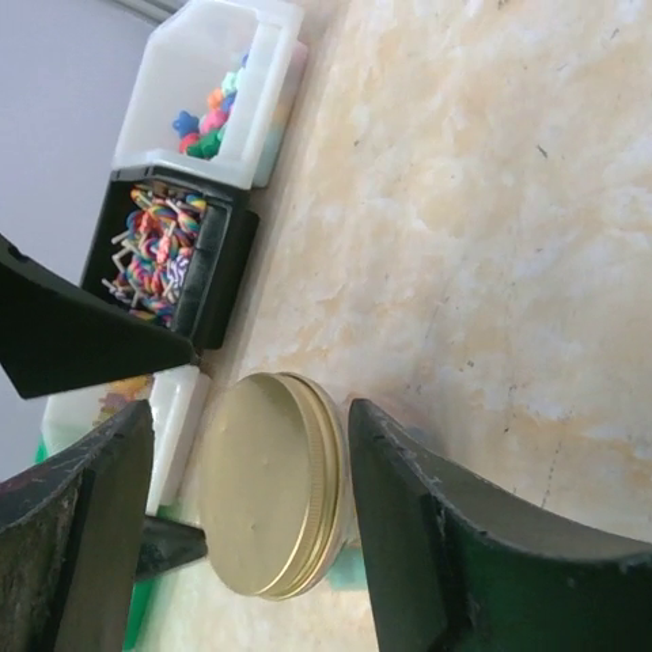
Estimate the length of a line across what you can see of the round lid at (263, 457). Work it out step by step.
Actual span ≈ 7.6 cm
Endpoints: (263, 374), (263, 590)
Apparent span = 590 - 374 = 216 px
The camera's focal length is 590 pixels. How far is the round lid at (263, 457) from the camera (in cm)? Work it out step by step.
Distance = focal length · actual span / apparent span = 590 · 7.6 / 216 = 20.8 cm
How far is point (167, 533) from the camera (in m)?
0.173
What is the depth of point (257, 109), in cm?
37.9
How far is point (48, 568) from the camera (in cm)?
7.2
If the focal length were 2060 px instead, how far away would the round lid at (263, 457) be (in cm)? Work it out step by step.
Distance = focal length · actual span / apparent span = 2060 · 7.6 / 216 = 72.5 cm
